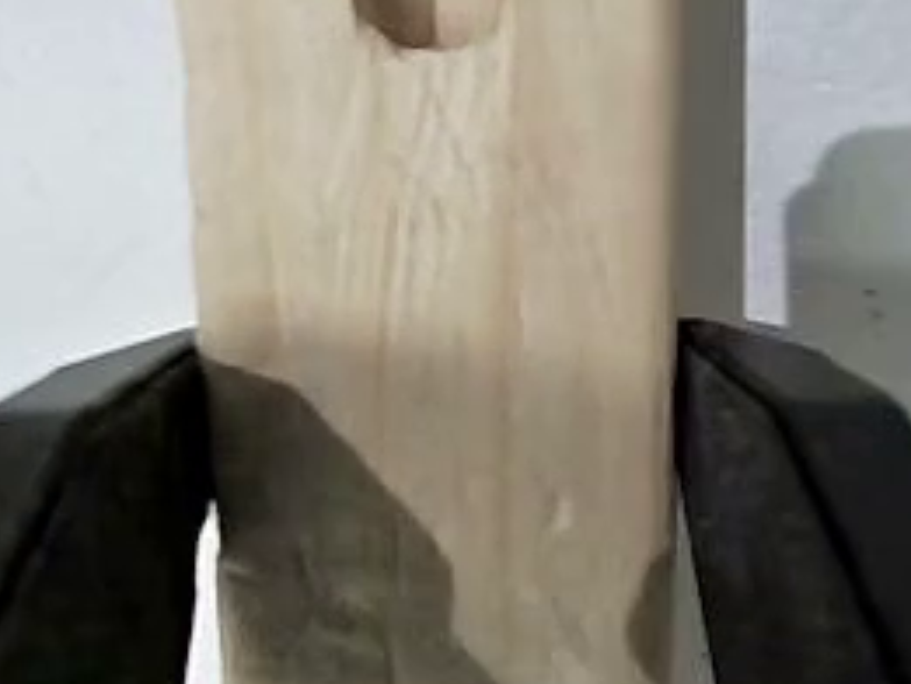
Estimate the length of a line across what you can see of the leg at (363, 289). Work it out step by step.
True size: about 3.9 cm
Endpoints: (197, 289), (671, 289)
Apparent size = 671 - 197 = 474 px
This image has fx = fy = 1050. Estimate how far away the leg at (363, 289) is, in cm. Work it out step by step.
Depth = focal length * true size / apparent size = 1050 * 3.9 / 474 = 8.6 cm
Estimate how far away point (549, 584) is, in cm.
8.7
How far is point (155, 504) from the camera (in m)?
0.080
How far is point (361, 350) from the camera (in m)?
0.087
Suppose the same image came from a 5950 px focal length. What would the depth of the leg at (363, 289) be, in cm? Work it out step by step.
Depth = focal length * true size / apparent size = 5950 * 3.9 / 474 = 49.0 cm
